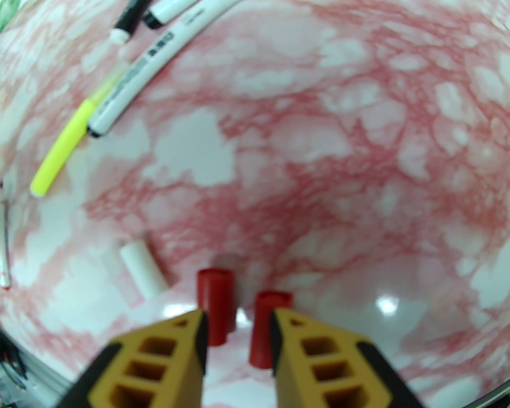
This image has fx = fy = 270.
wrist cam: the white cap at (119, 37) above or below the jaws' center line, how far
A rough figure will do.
4 inches up.

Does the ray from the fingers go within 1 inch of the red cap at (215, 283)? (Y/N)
Y.

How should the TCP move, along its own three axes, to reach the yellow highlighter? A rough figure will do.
4 inches to the left; 2 inches up; 4 inches forward.

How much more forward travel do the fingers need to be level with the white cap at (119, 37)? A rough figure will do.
Roughly 5 inches.

